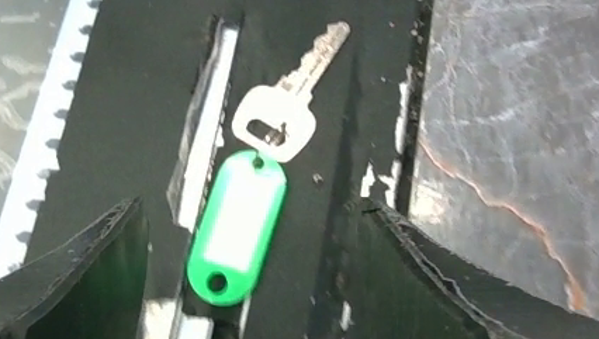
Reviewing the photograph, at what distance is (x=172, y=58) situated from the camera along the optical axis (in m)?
0.206

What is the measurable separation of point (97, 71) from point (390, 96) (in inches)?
3.98

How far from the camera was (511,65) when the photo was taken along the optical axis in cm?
19.9

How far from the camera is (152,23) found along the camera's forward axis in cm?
21.1

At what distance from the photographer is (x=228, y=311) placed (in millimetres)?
184

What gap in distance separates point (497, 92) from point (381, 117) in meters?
0.037

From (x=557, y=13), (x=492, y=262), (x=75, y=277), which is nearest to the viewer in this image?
(x=75, y=277)

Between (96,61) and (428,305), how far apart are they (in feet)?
0.525

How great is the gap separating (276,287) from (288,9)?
94mm

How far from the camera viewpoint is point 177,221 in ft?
0.626

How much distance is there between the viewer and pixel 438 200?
0.189 metres

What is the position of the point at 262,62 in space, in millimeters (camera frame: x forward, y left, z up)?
(204, 13, 36)

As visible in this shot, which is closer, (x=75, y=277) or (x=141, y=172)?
(x=75, y=277)

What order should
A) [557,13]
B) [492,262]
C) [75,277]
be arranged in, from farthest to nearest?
1. [557,13]
2. [492,262]
3. [75,277]

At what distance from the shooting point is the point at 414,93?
19.9 cm

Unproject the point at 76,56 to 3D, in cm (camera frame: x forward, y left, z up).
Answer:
(21.1, 8.0, 4.0)

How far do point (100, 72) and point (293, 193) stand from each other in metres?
0.081

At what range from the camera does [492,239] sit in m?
0.184

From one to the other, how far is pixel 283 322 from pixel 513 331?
0.116 meters

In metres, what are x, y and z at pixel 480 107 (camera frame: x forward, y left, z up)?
(0.196, -0.057, 0.020)

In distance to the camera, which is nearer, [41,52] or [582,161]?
[582,161]

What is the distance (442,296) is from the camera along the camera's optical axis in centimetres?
8.9
